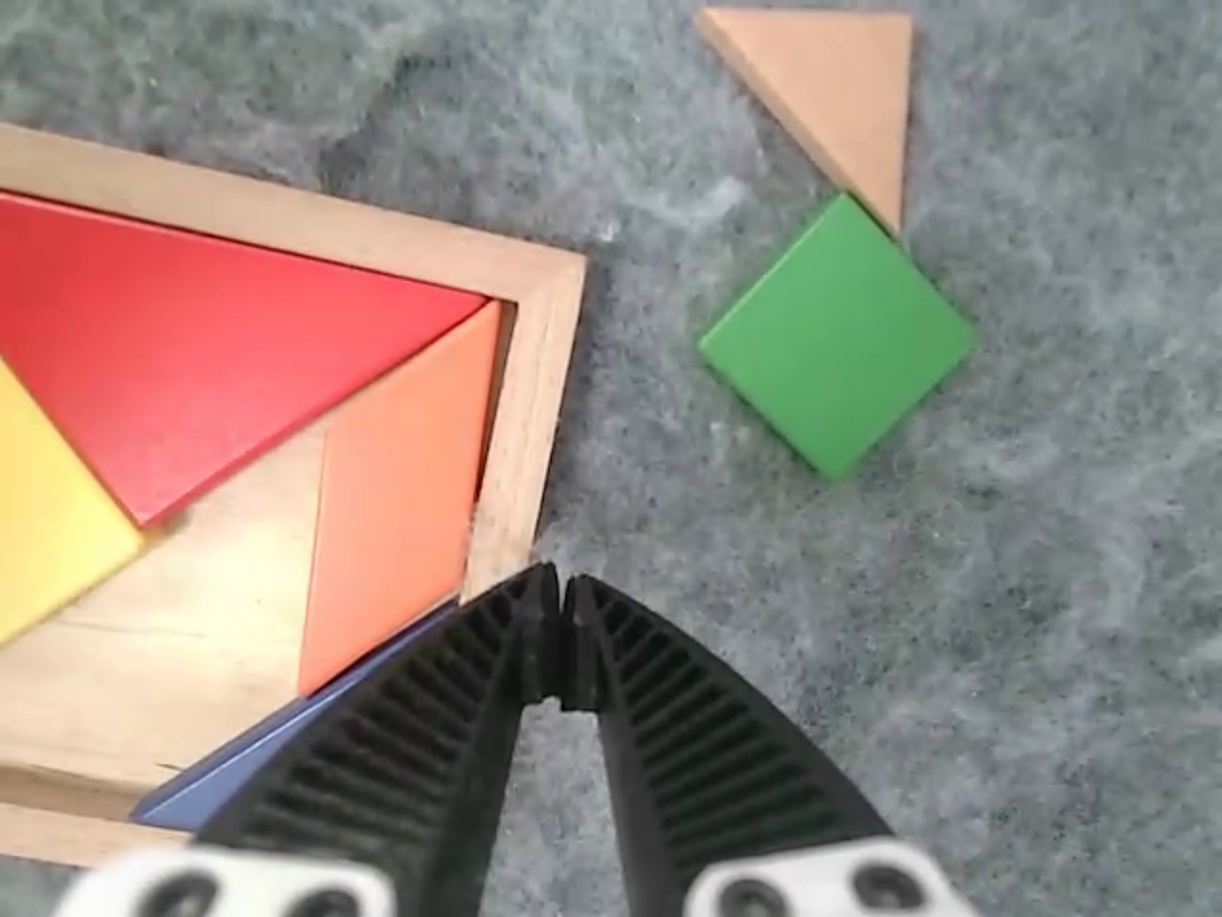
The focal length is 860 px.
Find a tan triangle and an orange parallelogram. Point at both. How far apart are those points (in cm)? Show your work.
Tan triangle: pixel (821, 86), depth ≈ 14.2 cm
Orange parallelogram: pixel (392, 505), depth ≈ 14.7 cm
Offset in the image plane ≈ 9.9 cm
Depth offset = 14.7 - 14.2 = 0.5 cm
Straight-line distance = √(offset in the image plane² + depth offset²) = √(9.9² + 0.5²) = 9.9 cm
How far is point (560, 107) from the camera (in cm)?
14.8
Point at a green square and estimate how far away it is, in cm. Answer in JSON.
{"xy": [839, 335], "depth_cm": 14.9}
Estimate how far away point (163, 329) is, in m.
0.14
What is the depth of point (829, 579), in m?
0.16
